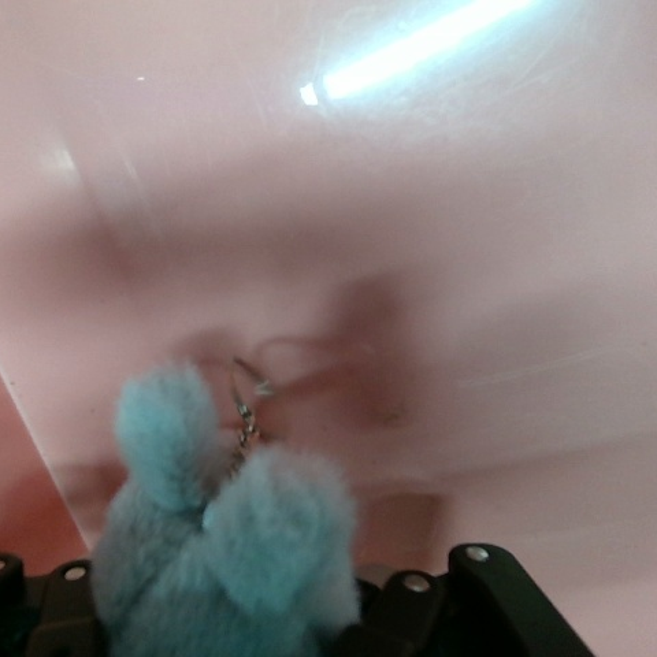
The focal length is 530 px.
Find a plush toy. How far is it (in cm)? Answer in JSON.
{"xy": [216, 561], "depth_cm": 9.8}
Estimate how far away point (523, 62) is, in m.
0.113
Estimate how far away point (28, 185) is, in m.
0.145
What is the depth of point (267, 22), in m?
0.119
